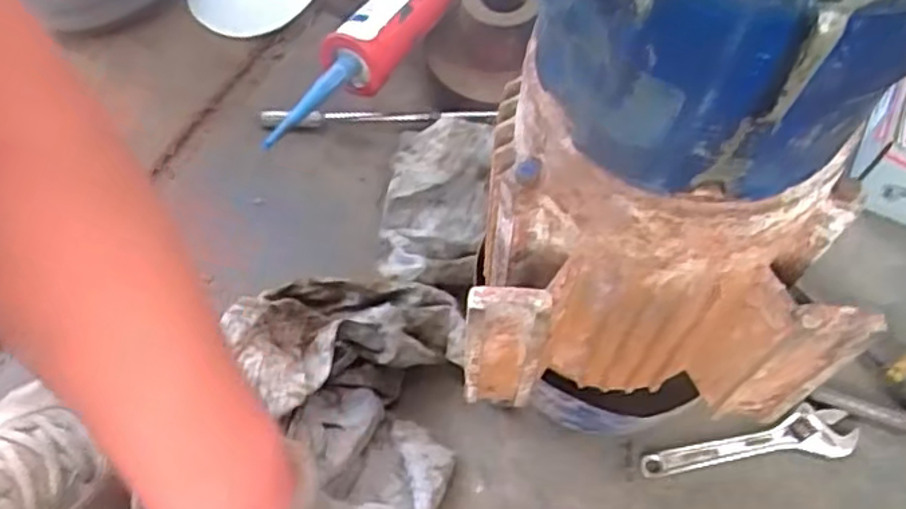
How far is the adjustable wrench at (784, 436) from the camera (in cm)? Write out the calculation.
Opposite edges: (639, 458), (858, 434)
True span across the line of sight: about 14.6 cm
Span in pixels = sqrt((858 - 639)^2 + (458 - 434)^2) = 220 px
Focal length: about 800 px
Distance = focal length * true span / span in pixels = 800 * 14.6 / 220 = 53.1 cm
